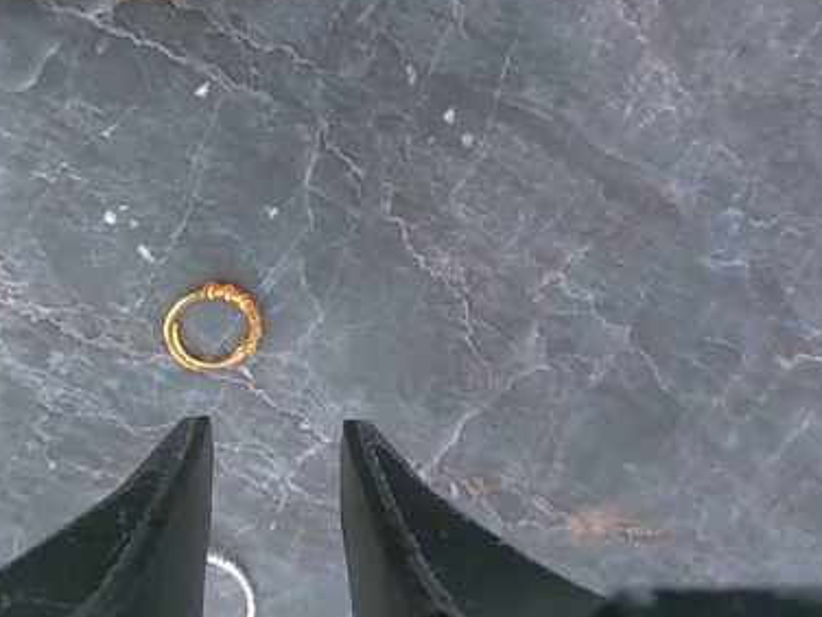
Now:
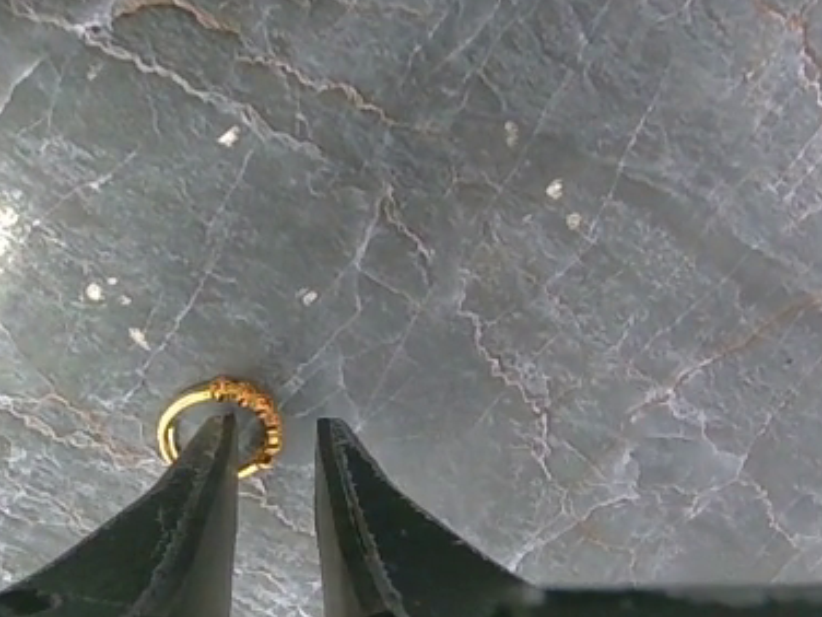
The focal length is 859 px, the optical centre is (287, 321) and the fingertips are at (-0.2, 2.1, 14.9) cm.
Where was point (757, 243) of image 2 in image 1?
[610, 150]
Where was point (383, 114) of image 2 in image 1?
[315, 66]
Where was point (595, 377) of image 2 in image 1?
[500, 266]
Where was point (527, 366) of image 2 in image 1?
[446, 259]
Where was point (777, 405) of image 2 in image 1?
[647, 282]
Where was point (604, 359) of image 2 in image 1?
[505, 251]
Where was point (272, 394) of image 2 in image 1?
[251, 292]
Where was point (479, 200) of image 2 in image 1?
[394, 127]
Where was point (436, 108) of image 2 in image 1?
[353, 59]
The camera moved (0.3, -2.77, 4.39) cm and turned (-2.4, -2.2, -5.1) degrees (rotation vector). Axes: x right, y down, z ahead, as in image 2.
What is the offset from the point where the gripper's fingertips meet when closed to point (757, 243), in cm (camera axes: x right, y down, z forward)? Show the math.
Same point in image 1: (610, 150)
Lens distortion: small
Without the rotation = (610, 150) rotated by (2.4, 2.2, 5.1) degrees = (667, 141)
Disparity in y = 141 − 243 = -102 px
Pixels from centre = 141 − 321 = -180 px
Depth = (focal length × move down − pixels from centre × move ahead) ÷ disparity = (859 × (-2.77) − (-180) × 4.39) ÷ (-102) = (-2379.43 − (-790.2)) ÷ (-102) = -1589.23 ÷ (-102) = 15.6 cm
Right of the camera = (x − centre x) × depth ÷ focal length = (757 − 287) × 15.6 ÷ 859 = 8.5 cm
Down from the camera = (y − centre y) × depth ÷ focal length = (243 − 321) × 15.6 ÷ 859 = -1.4 cm
Offset = (right, down, depth) − fingertips = (8.5, -1.4, 15.6) − (-0.2, 2.1, 14.9) = (8.7, -3.5, 0.7) cm
Would closing now pinch that exact spot? no
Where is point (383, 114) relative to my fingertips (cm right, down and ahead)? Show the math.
Same point in image 1: (315, 66)
Lens distortion: small
Without the rotation = (315, 66) rotated by (2.4, 2.2, 5.1) degrees = (373, 31)
Disparity in y = 31 − 114 = -83 px
Pixels from centre = 31 − 321 = -290 px
Depth = (focal length × move down − pixels from centre × move ahead) ÷ disparity = (859 × (-2.77) − (-290) × 4.39) ÷ (-83) = (-2379.43 − (-1273.1)) ÷ (-83) = -1106.33 ÷ (-83) = 13.3 cm
Right of the camera = (x − centre x) × depth ÷ focal length = (383 − 287) × 13.3 ÷ 859 = 1.5 cm
Down from the camera = (y − centre y) × depth ÷ focal length = (114 − 321) × 13.3 ÷ 859 = -3.2 cm
Offset = (right, down, depth) − fingertips = (1.5, -3.2, 13.3) − (-0.2, 2.1, 14.9) = (1.7, -5.3, -1.6) cm
Would closing now pinch that exact spot? no
